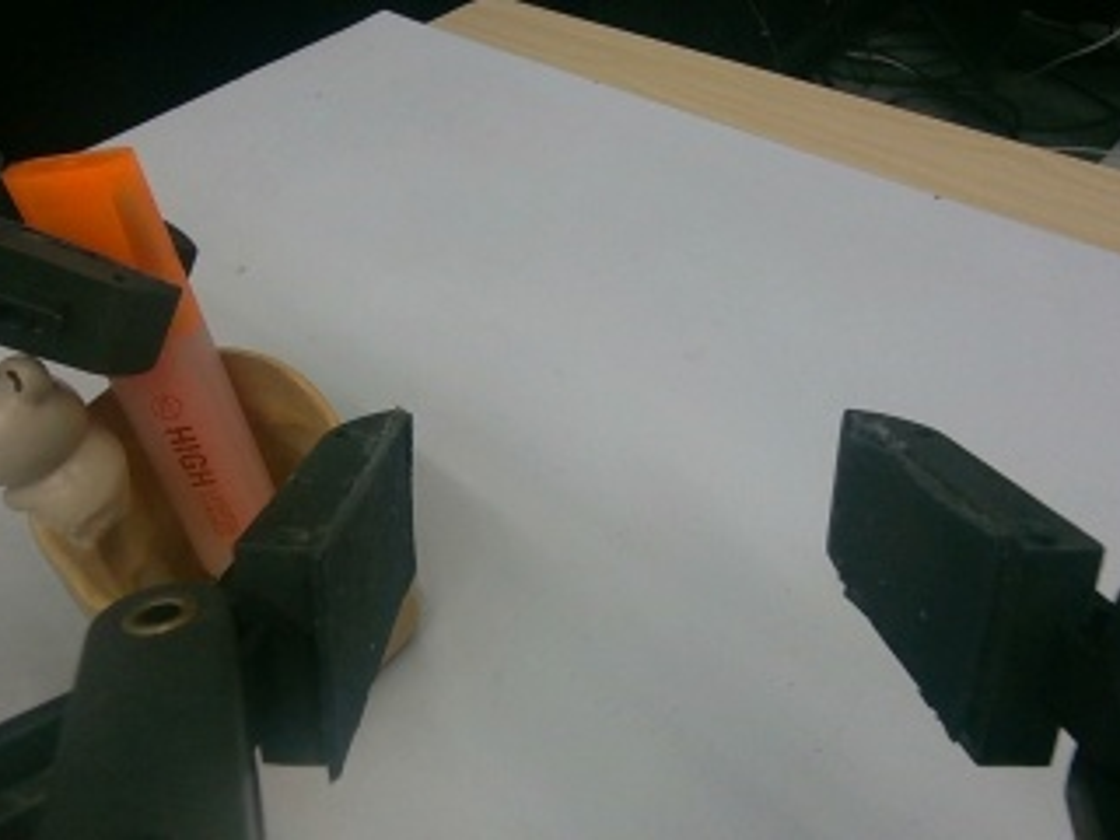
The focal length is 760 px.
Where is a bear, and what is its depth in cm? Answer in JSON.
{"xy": [22, 442], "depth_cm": 15.3}
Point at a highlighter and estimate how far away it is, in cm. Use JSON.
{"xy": [85, 201], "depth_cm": 15.2}
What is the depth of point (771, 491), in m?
0.238
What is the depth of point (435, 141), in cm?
40.6
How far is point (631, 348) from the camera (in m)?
0.286
